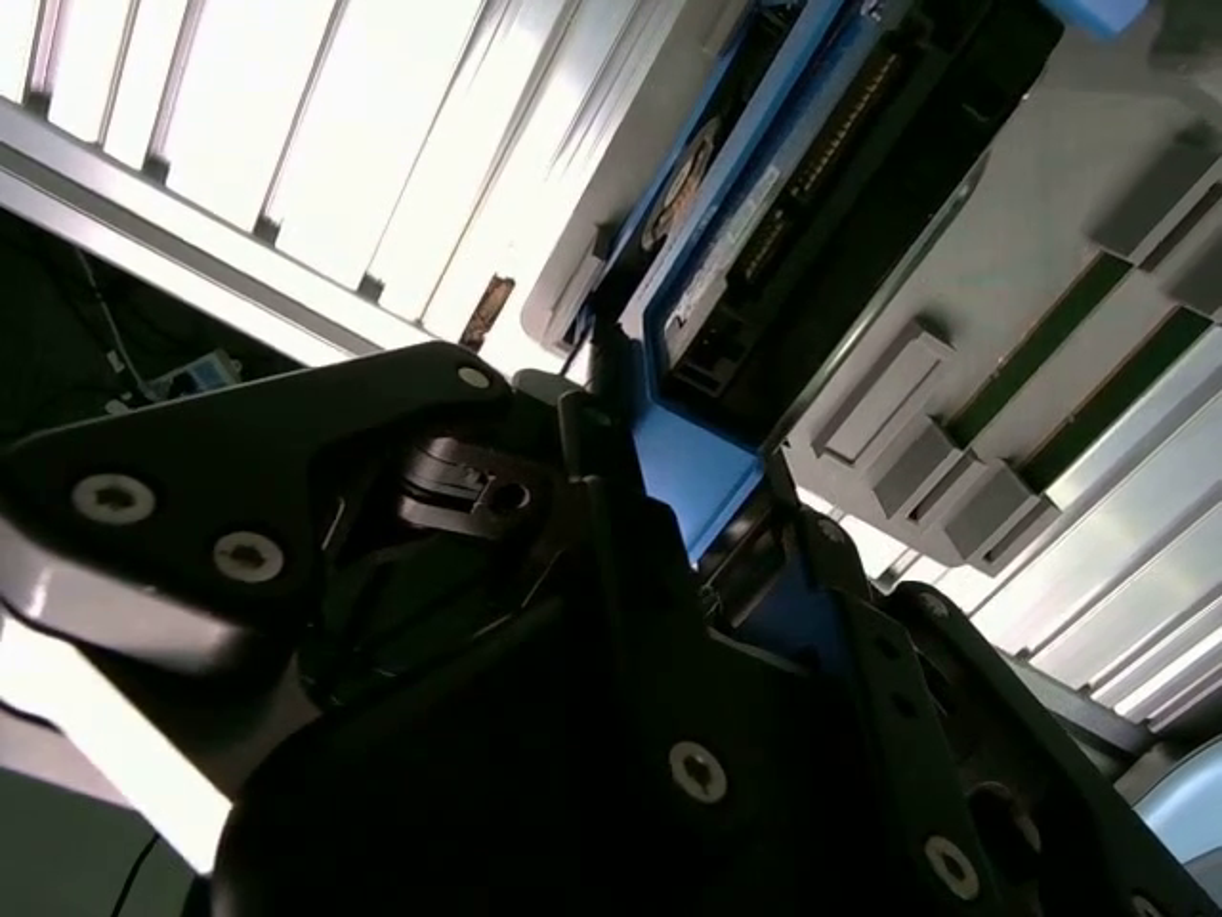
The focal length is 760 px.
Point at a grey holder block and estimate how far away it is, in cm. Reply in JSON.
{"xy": [892, 392], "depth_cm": 26.3}
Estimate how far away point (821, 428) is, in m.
0.28
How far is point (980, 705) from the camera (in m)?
0.10
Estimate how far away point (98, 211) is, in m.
0.26
